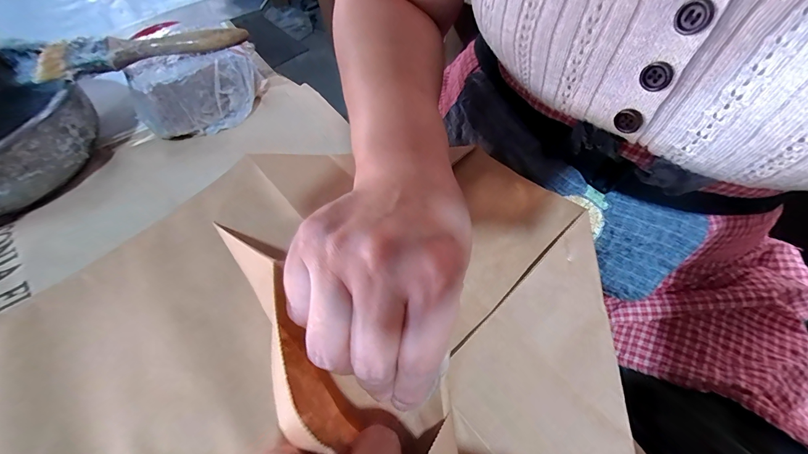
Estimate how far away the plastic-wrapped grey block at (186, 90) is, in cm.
36.0
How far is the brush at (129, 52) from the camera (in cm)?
32.9
